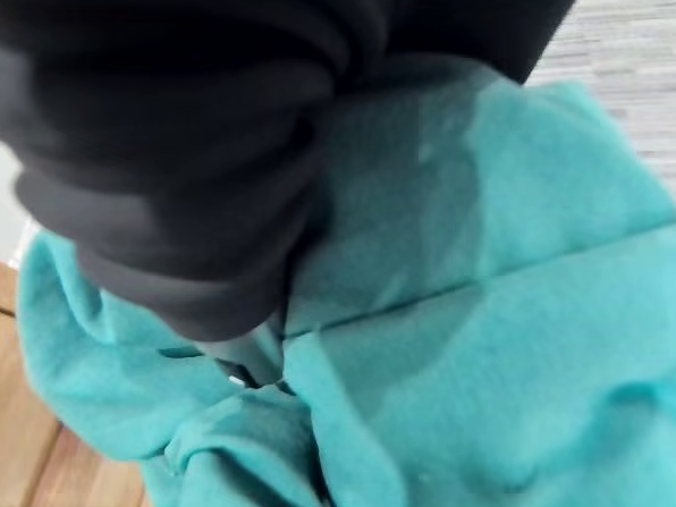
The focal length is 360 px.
camera depth of the spot at pixel 90,167 ... 6.5 cm
distance from camera to the spot at pixel 100,180 ... 6.8 cm
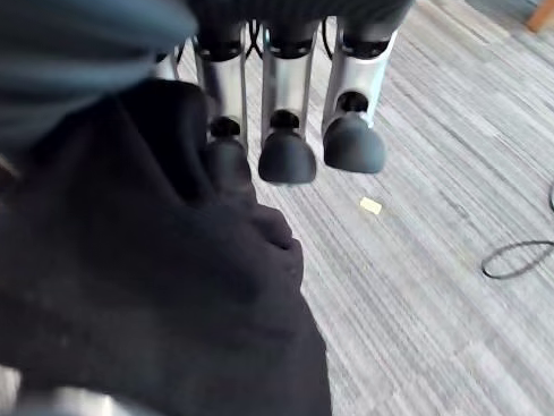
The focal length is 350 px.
camera depth of the spot at pixel 54,215 ... 8.0 cm
distance from camera to the spot at pixel 227,196 ... 10.9 cm
